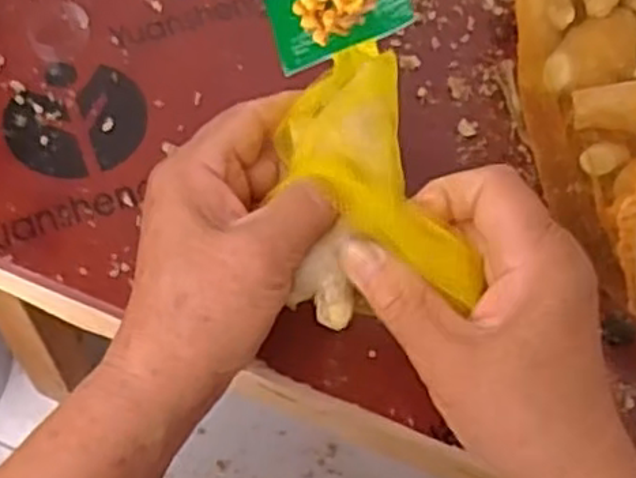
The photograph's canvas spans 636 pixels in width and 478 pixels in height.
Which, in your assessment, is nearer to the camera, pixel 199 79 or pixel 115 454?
pixel 115 454

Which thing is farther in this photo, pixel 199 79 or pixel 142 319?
pixel 199 79

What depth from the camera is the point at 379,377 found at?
1.257 ft

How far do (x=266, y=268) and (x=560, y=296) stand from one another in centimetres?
10.2

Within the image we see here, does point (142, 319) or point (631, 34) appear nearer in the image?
point (142, 319)

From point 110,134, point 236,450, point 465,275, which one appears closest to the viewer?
point 465,275

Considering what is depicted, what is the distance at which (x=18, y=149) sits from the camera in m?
0.425

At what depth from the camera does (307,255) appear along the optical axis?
1.046 feet

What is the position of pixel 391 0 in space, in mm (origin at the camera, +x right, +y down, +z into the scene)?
(31, -100, 360)

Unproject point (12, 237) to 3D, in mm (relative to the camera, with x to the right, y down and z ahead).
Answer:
(-143, -1, 400)

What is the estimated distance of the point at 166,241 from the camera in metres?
0.309

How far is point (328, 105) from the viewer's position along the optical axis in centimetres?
34.7

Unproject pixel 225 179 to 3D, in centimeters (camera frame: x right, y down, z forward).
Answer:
(-3.5, -2.3, 32.7)

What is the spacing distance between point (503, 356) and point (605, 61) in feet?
0.696

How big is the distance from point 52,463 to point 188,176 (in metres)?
0.111

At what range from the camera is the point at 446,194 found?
327mm

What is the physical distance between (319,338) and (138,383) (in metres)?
0.113

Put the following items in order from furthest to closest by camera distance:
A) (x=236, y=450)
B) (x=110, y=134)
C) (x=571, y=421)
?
(x=236, y=450)
(x=110, y=134)
(x=571, y=421)

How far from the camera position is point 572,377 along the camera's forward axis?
0.961 feet

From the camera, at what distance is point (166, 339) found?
30.0 cm

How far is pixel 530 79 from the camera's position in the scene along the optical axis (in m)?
0.460

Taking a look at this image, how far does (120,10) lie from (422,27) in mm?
168

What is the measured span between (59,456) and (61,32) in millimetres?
258
